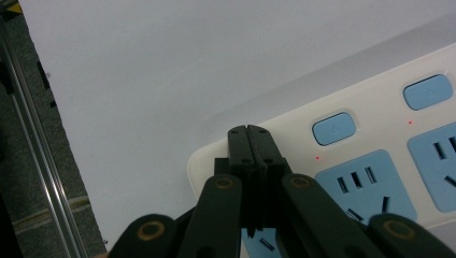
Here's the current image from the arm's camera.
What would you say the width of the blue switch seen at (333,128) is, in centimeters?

My estimate is 1.1 centimeters.

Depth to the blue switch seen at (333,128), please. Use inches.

Around 4.2 inches.

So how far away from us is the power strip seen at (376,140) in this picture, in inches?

It's about 4.1 inches away.

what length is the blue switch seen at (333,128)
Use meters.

close to 0.019 meters

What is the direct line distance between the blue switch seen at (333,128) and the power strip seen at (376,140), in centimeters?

It comes to 1.9 centimeters.

